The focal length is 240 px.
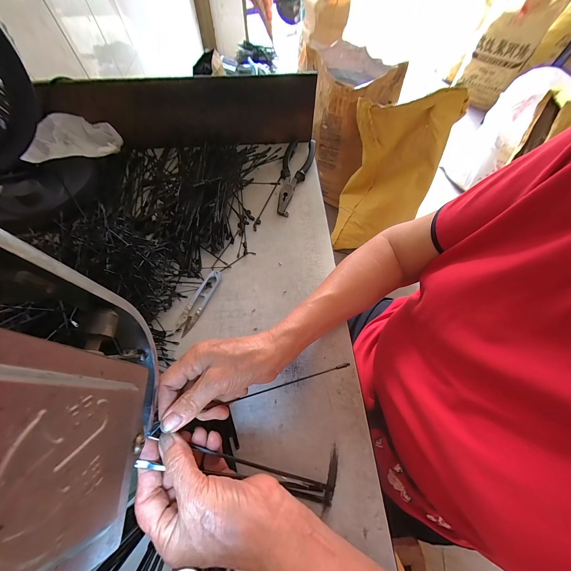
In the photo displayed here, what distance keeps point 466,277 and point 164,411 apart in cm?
29.8

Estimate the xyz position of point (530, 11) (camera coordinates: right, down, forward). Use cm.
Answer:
(160.5, -179.6, 157.6)

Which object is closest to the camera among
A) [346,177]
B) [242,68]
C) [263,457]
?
[263,457]

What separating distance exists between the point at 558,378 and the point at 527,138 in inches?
59.45

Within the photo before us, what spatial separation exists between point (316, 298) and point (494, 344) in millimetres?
156

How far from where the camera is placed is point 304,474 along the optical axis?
25.9 cm

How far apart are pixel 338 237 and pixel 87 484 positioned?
122.7cm

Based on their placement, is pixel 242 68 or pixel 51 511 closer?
pixel 51 511

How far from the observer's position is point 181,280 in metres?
0.357

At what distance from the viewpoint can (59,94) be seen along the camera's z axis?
1.276ft

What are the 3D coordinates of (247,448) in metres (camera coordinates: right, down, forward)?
(-0.042, 0.181, 0.268)

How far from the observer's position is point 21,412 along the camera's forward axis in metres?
0.080

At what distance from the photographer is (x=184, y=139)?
18.66 inches

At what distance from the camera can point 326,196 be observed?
4.415ft

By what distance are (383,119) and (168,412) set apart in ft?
3.179

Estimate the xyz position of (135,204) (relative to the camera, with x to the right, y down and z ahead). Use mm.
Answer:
(-257, -139, 412)

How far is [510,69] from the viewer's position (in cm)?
180.2

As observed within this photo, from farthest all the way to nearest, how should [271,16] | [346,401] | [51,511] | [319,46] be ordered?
1. [271,16]
2. [319,46]
3. [346,401]
4. [51,511]

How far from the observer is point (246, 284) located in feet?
1.174

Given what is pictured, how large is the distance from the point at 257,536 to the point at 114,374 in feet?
0.477

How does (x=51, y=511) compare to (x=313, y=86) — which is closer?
(x=51, y=511)

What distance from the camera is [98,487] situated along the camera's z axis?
108mm

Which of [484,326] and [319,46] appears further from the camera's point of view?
[319,46]
